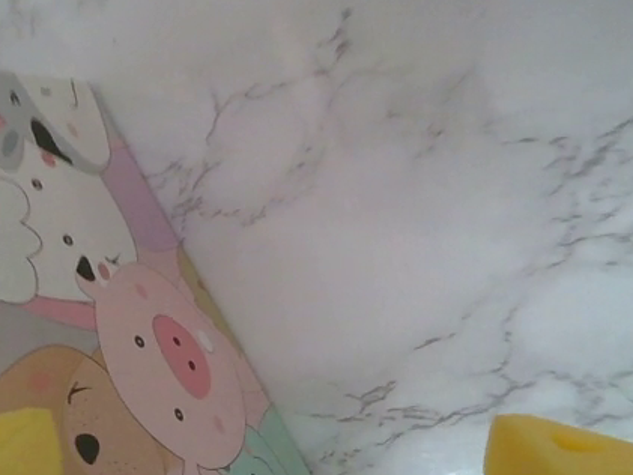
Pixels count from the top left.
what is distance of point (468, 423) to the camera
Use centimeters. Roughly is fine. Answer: about 20cm
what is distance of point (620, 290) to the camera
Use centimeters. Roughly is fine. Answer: about 18cm
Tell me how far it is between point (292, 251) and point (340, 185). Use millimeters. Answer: about 29mm
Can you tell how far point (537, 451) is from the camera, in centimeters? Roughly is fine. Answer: about 8cm
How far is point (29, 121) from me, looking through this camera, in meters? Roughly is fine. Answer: about 0.18m
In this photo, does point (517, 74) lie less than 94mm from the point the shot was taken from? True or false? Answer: false
